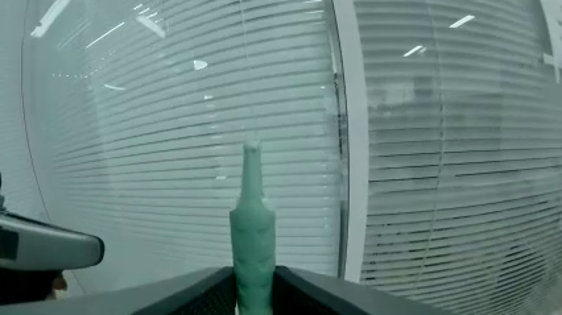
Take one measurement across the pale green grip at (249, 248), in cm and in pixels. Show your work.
Real size ≈ 2.0 cm
Opposite edges: (232, 248), (273, 248)
Size in pixels = 273 - 232 = 41 px
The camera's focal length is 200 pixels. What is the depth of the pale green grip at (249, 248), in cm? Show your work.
Distance from the camera = focal length × real size / size in pixels = 200 × 2.0 / 41 = 9.8 cm
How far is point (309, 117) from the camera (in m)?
0.34
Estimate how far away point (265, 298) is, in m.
0.10
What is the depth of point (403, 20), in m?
0.25
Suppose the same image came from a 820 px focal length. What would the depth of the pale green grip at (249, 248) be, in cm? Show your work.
Distance from the camera = focal length × real size / size in pixels = 820 × 2.0 / 41 = 40.0 cm
